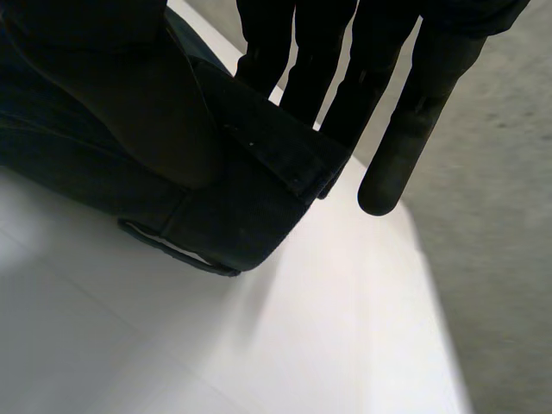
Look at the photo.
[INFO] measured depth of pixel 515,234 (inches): 25.4
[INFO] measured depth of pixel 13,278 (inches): 5.3
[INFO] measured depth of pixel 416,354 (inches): 11.7
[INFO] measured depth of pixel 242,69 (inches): 5.9
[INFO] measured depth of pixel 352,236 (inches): 14.8
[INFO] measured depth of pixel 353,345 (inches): 9.8
